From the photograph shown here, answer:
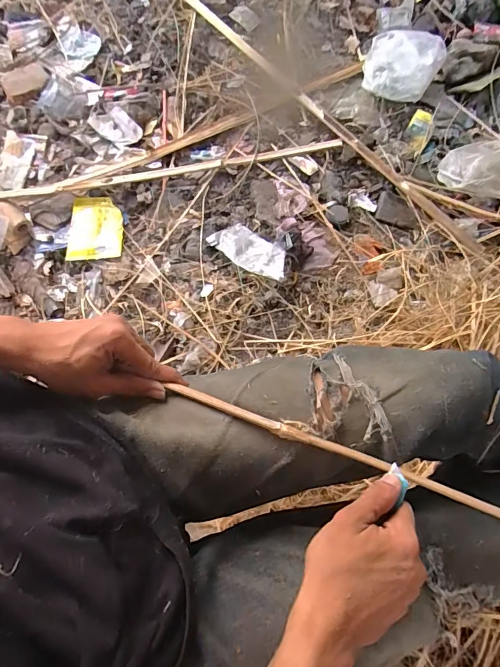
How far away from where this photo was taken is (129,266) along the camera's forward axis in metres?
0.792

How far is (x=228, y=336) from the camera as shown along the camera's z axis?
760mm

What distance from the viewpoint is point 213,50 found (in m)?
0.947

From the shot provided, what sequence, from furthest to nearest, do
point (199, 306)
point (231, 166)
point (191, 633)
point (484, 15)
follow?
1. point (484, 15)
2. point (231, 166)
3. point (199, 306)
4. point (191, 633)

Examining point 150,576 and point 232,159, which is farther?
point 232,159

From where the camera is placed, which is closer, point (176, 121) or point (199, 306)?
point (199, 306)

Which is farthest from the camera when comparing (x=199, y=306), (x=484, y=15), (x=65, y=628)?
(x=484, y=15)

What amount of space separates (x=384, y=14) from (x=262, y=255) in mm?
729

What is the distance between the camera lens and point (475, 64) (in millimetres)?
922

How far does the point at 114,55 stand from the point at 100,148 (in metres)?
0.255

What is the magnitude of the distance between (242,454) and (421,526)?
196 millimetres

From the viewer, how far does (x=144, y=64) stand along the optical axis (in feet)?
3.065

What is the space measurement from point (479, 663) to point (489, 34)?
120.0cm

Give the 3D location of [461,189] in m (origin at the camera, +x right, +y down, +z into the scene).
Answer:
(0.420, -0.285, 0.828)

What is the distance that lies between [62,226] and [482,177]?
0.827 metres

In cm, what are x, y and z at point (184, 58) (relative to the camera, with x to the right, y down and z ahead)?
(-14.7, -61.5, 93.4)

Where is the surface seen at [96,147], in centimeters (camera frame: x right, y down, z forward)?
(-32.0, -38.9, 87.2)

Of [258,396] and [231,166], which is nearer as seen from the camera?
[258,396]

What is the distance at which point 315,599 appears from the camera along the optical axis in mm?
317

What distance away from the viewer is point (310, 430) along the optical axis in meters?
0.400

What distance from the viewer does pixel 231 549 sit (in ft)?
1.380

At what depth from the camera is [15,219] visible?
0.799 metres

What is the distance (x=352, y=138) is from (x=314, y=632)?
34.13 inches
